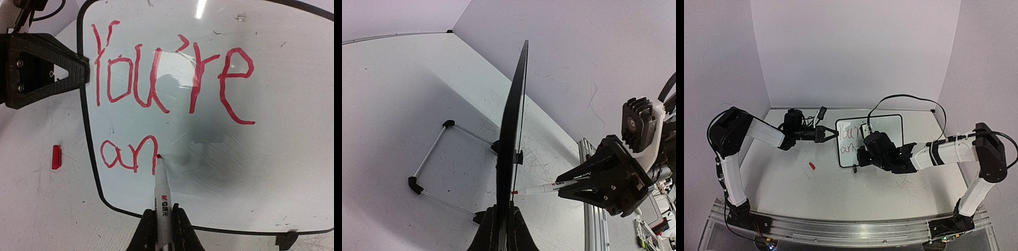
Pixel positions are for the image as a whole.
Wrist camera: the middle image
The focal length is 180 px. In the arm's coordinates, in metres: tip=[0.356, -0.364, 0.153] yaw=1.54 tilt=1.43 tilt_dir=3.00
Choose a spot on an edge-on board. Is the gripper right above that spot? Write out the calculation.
Edge-on board: pixel (511, 131)
Where the gripper would land: (431, 248)
Error right in the picture ≈ -0.030 m (measured parallel to the ground, though from here the point appears right of the landing spot)
Error up in the picture ≈ 0.006 m
Picture right, in the arm's axes = (cos(yaw), sin(yaw)) = (cos(1.54), sin(1.54)) = (0.031, 1.000)
Picture up, in the arm's axes = (-sin(yaw), cos(yaw)) = (-1.000, 0.031)
Move = error right * picture right + error up * picture up = -0.030 * (0.031, 1.000) + 0.006 * (-1.000, 0.031) = (-0.007, -0.030) m
New position = tip + move = (0.356, -0.364) + (-0.007, -0.030) = (0.349, -0.394) m
Distance to move = sqrt((-0.007)^2 + (-0.030)^2) = 0.031 m
Lined up (within 0.02 m)? 0.031 >= 0.02, so no
